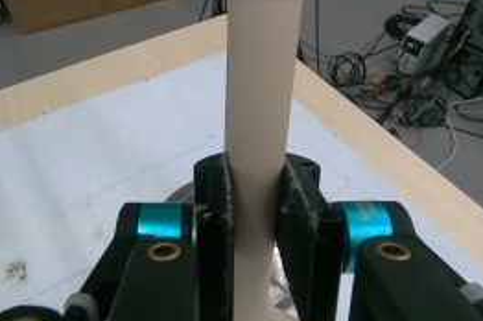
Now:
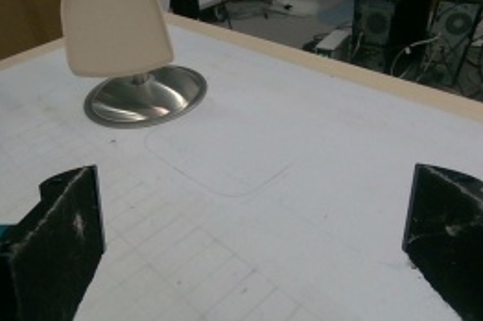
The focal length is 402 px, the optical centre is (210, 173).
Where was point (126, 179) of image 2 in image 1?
out of view
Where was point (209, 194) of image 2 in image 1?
out of view
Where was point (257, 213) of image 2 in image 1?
out of view
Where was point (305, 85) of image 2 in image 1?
hidden
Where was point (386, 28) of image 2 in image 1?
out of view
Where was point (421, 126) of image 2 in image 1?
out of view
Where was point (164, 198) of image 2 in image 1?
out of view
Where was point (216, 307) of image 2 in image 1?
out of view
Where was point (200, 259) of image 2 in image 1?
out of view
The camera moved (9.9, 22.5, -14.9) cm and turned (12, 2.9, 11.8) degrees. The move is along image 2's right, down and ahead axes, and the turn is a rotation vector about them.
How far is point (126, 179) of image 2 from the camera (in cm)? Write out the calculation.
Same point in image 1: out of view, so can't triangulate
Estimated depth ≈ 35.9 cm
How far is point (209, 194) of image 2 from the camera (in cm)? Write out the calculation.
Same point in image 1: out of view, so can't triangulate
Estimated depth ≈ 33.3 cm
